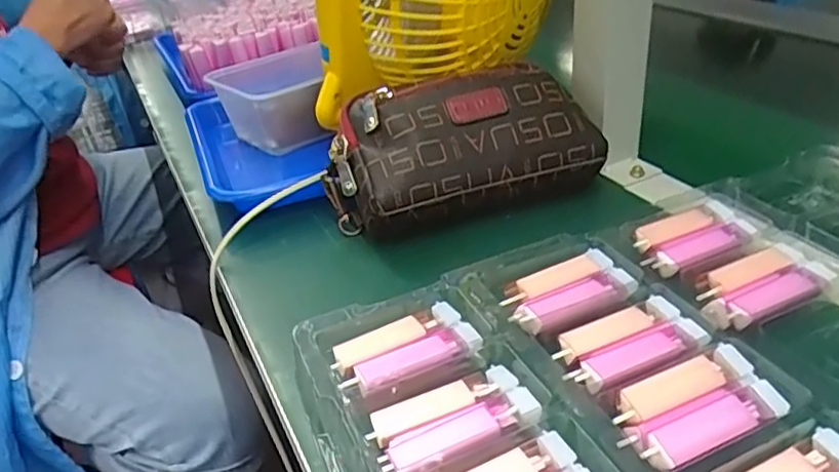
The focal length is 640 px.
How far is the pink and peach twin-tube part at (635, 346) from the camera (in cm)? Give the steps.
Endpoints: (563, 378), (693, 320)
Actual size ≈ 7.3 cm
Size in the image = sqrt((693 - 563)^2 + (378 - 320)^2) = 142 px
Depth = focal length * actual size / size in the image = 640 * 7.3 / 142 = 32.9 cm
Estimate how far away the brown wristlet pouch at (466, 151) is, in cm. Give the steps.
Endpoints: (323, 185), (597, 126)
Actual size ≈ 20.1 cm
Size in the image = sqrt((597 - 323)^2 + (185 - 126)^2) = 280 px
Depth = focal length * actual size / size in the image = 640 * 20.1 / 280 = 45.9 cm
